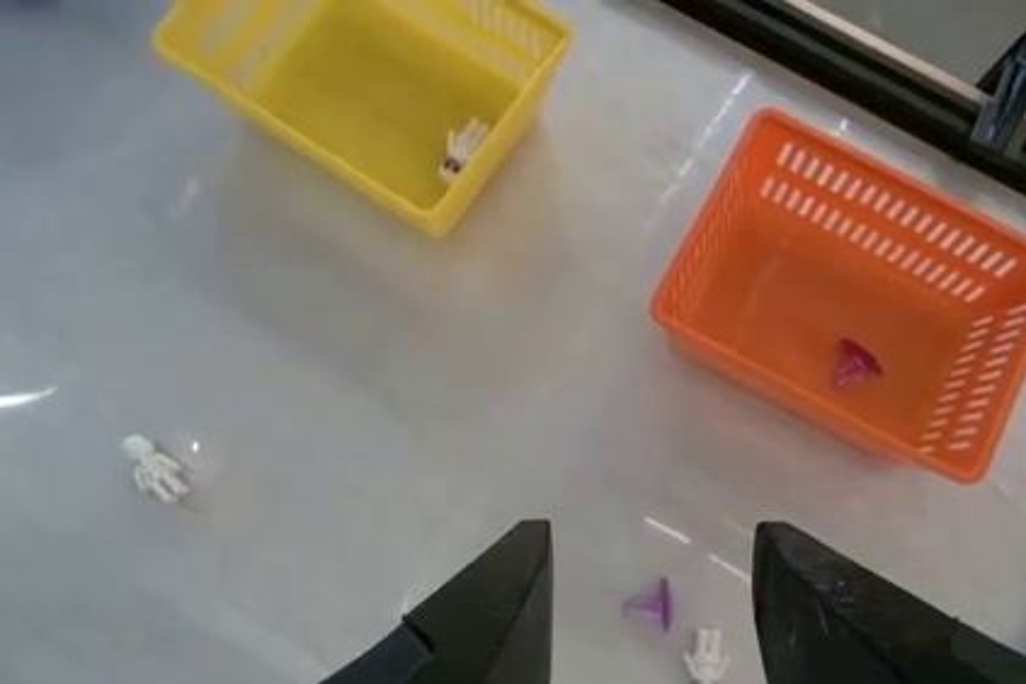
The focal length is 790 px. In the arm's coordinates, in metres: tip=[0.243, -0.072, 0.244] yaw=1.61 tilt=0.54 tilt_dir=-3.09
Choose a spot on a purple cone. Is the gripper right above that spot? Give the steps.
Purple cone: at (656, 597)
Spot straight below the gripper: (624, 574)
Offset right in the picture ≈ 0.015 m
Offset up in the picture ≈ -0.011 m
Picture right, in the arm's axes = (cos(yaw), sin(yaw)) = (cos(1.61), sin(1.61)) = (-0.039, 0.999)
Picture up, in the arm's axes = (-sin(yaw), cos(yaw)) = (-0.999, -0.039)
Move = offset right * picture right + offset up * picture up = 0.015 * (-0.039, 0.999) + (-0.011) * (-0.999, -0.039) = (0.010, 0.015) m
Goal = tip + move = (0.243, -0.072) + (0.010, 0.015) = (0.253, -0.057) m
Distance to move = sqrt(0.010^2 + 0.015^2) = 0.018 m
Lined up (within 0.02 m)? 0.018 < 0.02, so yes
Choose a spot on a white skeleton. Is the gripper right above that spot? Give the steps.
White skeleton: at (704, 660)
Spot straight below the gripper: (624, 574)
Offset right in the picture ≈ 0.036 m
Offset up in the picture ≈ -0.038 m
Picture right, in the arm's axes = (cos(yaw), sin(yaw)) = (cos(1.61), sin(1.61)) = (-0.039, 0.999)
Picture up, in the arm's axes = (-sin(yaw), cos(yaw)) = (-0.999, -0.039)
Move = offset right * picture right + offset up * picture up = 0.036 * (-0.039, 0.999) + (-0.038) * (-0.999, -0.039) = (0.037, 0.037) m
Goal = tip + move = (0.243, -0.072) + (0.037, 0.037) = (0.280, -0.035) m
Distance to move = sqrt(0.037^2 + 0.037^2) = 0.052 m
Lined up (within 0.02 m)? 0.052 >= 0.02, so no
